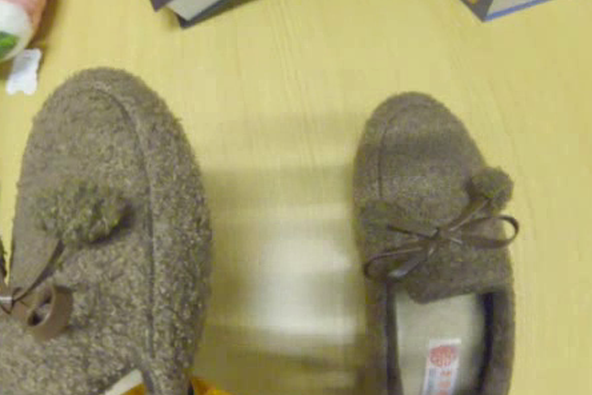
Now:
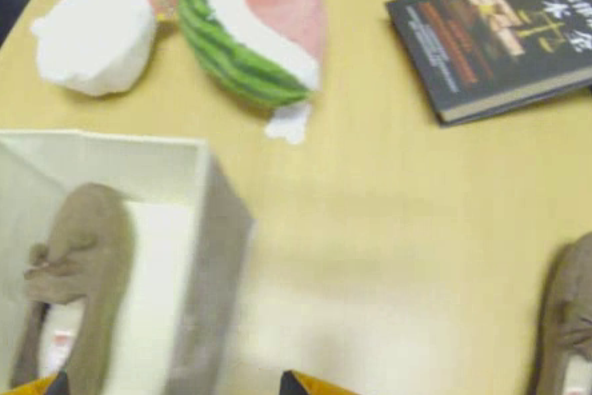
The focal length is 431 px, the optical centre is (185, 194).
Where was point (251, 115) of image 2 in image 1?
out of view
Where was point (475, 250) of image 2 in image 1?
[238, 160]
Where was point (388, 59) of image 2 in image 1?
out of view
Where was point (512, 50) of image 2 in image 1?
out of view
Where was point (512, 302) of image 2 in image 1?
[311, 219]
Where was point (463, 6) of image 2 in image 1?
out of view
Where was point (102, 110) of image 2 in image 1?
out of view
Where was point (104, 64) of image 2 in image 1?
out of view
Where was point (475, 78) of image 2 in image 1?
out of view
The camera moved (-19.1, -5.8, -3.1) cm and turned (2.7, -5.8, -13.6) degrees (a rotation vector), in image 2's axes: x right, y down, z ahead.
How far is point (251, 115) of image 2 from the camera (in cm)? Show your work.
In image 1: out of view, so can't triangulate
Estimated depth ≈ 45.0 cm
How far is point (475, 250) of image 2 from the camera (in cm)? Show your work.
In image 1: (238, 160)
Lens distortion: too large to triangulate
Estimated depth ≈ 32.0 cm
